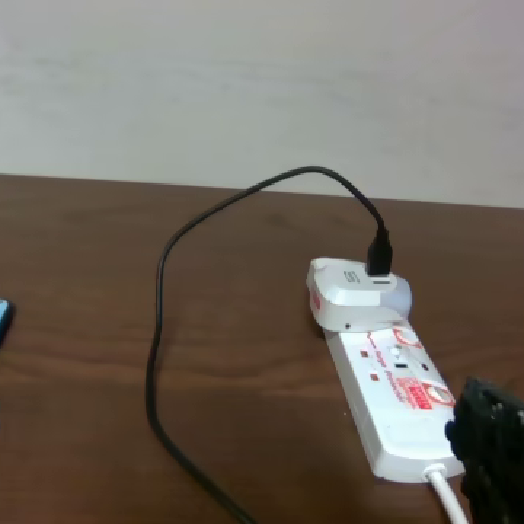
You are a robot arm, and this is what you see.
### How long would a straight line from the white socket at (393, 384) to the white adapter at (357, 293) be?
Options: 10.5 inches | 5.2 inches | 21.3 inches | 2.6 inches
2.6 inches

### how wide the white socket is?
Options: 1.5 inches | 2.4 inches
2.4 inches

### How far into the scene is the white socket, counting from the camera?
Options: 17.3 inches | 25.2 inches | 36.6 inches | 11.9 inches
11.9 inches

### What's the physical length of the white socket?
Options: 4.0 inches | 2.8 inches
4.0 inches

